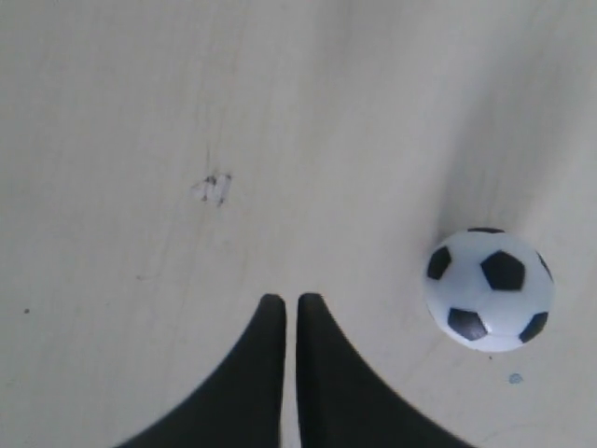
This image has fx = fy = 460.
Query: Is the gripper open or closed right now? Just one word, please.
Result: Closed
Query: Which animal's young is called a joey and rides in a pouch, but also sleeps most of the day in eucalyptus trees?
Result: The koala
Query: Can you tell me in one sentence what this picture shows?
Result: A small black-and-white soccer ball rests on a pale, marked surface, with the dark fingers of a gripper reaching in from the bottom edge.
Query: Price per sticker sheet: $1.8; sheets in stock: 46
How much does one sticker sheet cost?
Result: One sticker sheet costs $1.8.
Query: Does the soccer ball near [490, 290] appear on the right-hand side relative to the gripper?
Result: Yes
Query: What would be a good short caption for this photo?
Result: Gripper near a toy soccer ball
